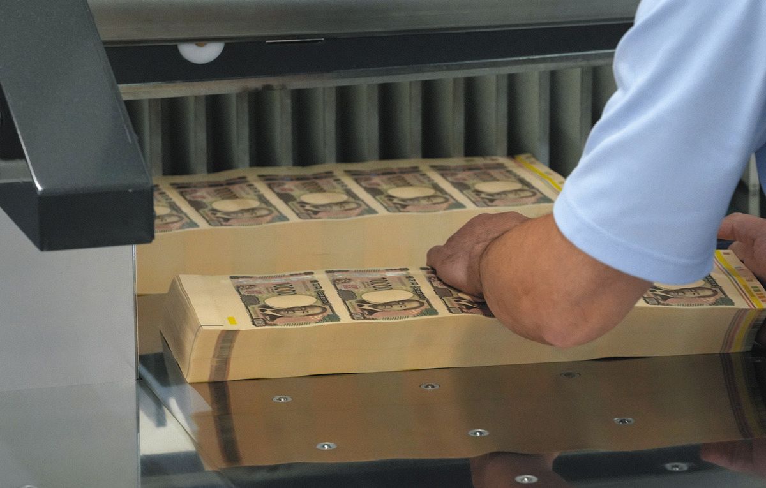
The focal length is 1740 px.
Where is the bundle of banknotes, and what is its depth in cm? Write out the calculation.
Location: (329, 212)
Edges: (136, 249), (562, 182)
Apparent size = √((562 - 136)² + (249 - 182)²) = 431 px
Real size ≈ 36.4 cm
Distance = focal length × real size / apparent size = 1740 × 36.4 / 431 = 147.0 cm
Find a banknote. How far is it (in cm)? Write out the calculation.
Location: (490, 184)
Edges: (430, 166), (551, 200)
Apparent size = √((551 - 430)² + (200 - 166)²) = 126 px
Real size ≈ 11.2 cm
Distance = focal length × real size / apparent size = 1740 × 11.2 / 126 = 154.7 cm
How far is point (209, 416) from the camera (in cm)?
118.2
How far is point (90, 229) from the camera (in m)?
0.94
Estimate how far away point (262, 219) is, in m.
1.45
